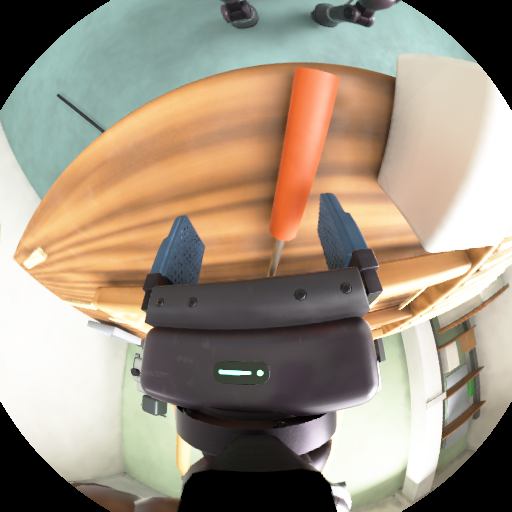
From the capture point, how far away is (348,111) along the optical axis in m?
0.087

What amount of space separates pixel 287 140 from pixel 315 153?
20mm

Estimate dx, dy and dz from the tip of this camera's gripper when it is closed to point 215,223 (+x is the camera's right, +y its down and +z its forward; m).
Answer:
(-0.042, -0.009, 0.052)

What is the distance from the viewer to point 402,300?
1.348ft

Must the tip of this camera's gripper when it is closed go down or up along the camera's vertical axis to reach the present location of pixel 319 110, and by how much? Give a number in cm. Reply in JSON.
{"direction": "up", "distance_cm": 5.9}

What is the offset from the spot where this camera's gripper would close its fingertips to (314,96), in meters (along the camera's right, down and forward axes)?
(0.033, -0.064, -0.062)

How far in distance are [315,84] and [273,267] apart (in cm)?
18.9

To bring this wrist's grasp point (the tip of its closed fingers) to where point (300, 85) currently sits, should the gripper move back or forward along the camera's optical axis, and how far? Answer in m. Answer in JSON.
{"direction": "back", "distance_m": 0.064}

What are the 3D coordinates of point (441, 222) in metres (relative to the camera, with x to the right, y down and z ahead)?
(0.110, -0.020, 0.062)

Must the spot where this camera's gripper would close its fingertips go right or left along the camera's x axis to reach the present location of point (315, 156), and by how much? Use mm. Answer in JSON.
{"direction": "right", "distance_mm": 40}

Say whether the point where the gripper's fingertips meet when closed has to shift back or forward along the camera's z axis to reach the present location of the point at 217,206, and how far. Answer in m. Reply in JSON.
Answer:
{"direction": "forward", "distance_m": 0.035}

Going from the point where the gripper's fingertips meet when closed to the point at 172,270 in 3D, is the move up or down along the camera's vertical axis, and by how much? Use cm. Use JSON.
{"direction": "down", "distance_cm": 3.4}

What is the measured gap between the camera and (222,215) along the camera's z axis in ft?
0.567

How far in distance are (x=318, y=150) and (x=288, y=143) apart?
0.066 ft

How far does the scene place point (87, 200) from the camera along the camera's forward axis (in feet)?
0.451

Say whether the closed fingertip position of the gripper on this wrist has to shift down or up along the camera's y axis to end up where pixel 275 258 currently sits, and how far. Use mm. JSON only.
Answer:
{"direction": "down", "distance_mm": 28}

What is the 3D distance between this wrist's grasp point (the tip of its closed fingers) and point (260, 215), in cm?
4.7

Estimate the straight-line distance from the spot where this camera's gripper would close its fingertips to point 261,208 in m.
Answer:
0.043

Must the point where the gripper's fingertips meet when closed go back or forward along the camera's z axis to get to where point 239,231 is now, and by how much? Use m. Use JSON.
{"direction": "forward", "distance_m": 0.062}

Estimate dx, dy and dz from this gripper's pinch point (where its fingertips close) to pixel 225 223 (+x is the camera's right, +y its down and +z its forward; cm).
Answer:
(-3.1, -0.9, 5.3)
